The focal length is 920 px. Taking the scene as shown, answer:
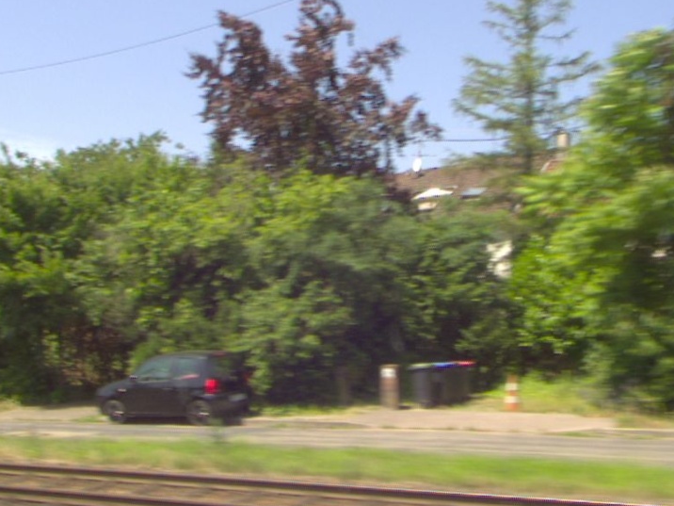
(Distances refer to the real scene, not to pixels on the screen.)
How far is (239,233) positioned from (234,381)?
162 inches

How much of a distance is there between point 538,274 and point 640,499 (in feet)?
56.3

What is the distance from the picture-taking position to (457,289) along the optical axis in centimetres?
2351

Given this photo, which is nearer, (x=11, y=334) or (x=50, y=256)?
(x=50, y=256)

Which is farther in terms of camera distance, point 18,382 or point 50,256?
point 18,382

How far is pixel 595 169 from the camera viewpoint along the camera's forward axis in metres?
17.6

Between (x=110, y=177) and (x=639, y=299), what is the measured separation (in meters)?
15.9

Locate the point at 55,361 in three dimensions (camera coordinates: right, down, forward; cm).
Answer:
(-969, 358, 3134)

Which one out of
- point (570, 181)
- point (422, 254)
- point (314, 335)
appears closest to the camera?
point (570, 181)

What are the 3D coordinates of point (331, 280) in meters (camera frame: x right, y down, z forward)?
(-0.13, 0.62, 21.06)

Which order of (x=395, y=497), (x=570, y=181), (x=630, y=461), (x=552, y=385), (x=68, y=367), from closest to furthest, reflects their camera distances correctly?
(x=395, y=497) < (x=630, y=461) < (x=570, y=181) < (x=552, y=385) < (x=68, y=367)

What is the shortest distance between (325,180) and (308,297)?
2.95 metres

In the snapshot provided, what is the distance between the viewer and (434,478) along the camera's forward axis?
972 cm

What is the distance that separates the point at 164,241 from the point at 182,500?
15237mm

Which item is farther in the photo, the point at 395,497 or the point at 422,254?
the point at 422,254

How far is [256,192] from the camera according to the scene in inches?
994

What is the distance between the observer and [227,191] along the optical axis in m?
24.0

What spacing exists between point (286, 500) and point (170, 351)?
13.1 meters

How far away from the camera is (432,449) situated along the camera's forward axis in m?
12.8

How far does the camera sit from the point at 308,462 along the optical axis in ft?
35.8

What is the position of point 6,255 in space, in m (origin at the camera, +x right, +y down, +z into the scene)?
(-8.77, 0.09, 24.48)

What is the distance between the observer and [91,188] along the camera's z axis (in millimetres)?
27181

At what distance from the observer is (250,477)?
10606 mm
